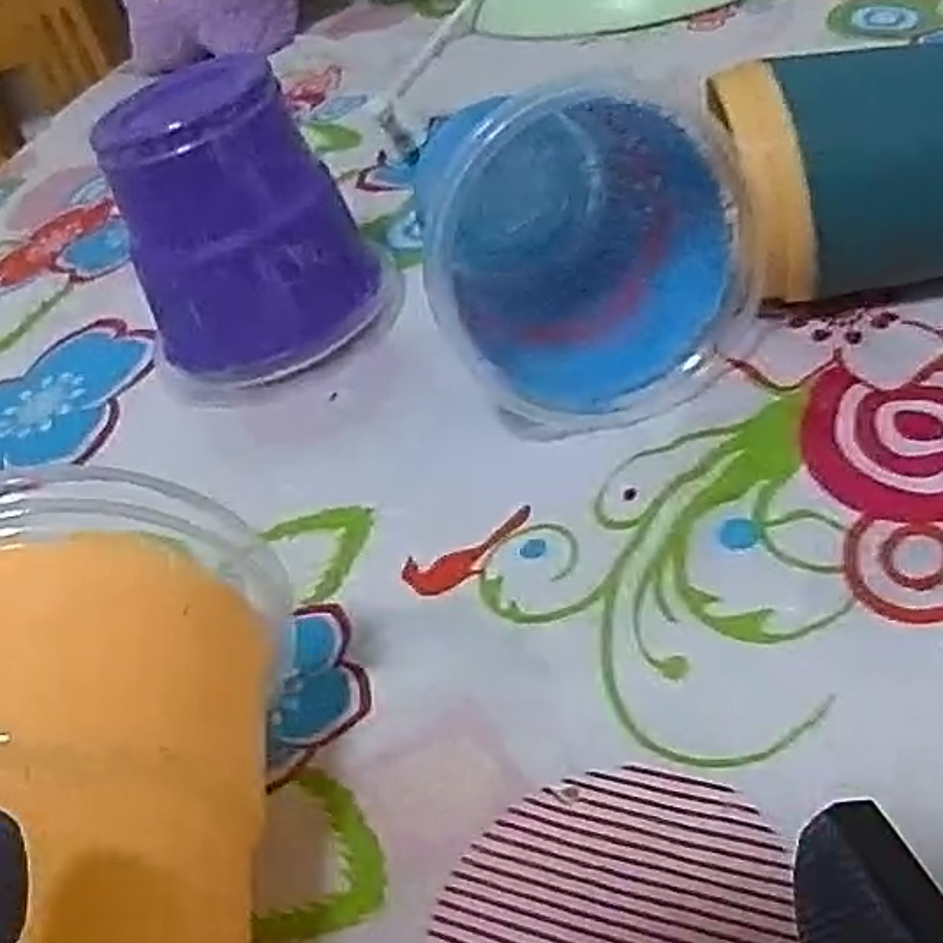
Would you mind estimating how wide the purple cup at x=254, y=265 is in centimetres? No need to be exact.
6 centimeters
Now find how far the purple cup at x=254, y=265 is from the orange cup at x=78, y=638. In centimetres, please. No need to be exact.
15 centimeters
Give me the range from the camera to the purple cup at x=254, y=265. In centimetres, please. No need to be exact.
28 centimeters
